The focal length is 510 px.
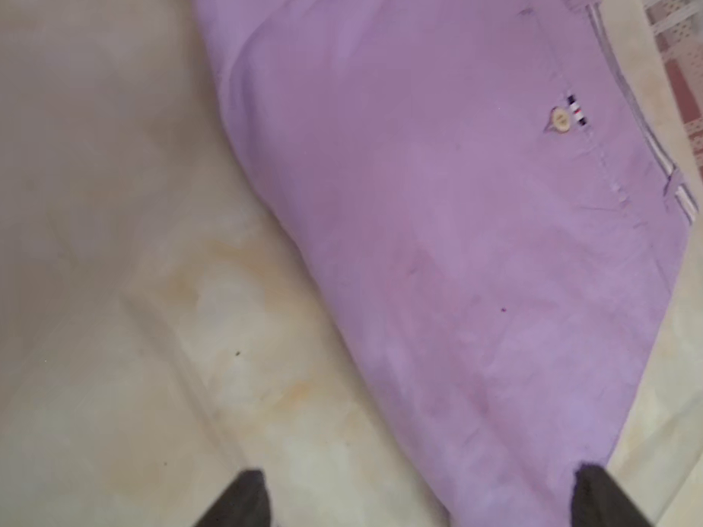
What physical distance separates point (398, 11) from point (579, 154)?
14.5 cm

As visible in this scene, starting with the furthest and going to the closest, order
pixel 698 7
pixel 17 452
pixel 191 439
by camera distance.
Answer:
pixel 698 7 → pixel 191 439 → pixel 17 452

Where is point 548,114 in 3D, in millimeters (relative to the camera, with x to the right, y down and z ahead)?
(123, -86, 297)

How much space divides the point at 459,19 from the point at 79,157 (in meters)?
0.199

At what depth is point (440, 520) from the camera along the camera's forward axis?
22.5 cm

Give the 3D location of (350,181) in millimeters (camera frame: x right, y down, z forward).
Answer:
(1, -33, 214)

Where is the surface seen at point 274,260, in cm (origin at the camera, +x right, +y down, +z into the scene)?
(-2.8, -0.2, 20.6)

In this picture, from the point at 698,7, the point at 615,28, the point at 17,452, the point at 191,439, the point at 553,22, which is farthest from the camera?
the point at 698,7

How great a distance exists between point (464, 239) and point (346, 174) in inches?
2.59

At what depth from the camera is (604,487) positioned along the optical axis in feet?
0.279

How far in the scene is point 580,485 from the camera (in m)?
0.089

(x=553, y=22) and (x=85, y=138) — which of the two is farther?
(x=553, y=22)

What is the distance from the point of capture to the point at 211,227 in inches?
7.76

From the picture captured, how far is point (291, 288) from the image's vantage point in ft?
0.682

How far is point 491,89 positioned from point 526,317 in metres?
0.119

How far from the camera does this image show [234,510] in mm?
89

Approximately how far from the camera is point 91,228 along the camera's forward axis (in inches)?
7.09

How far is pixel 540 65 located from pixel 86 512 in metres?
0.301

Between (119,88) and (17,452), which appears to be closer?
(17,452)

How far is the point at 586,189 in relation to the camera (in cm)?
30.1

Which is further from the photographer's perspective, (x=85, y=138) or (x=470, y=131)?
(x=470, y=131)

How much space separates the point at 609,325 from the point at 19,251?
27.2 cm

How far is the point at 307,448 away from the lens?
20.3 centimetres
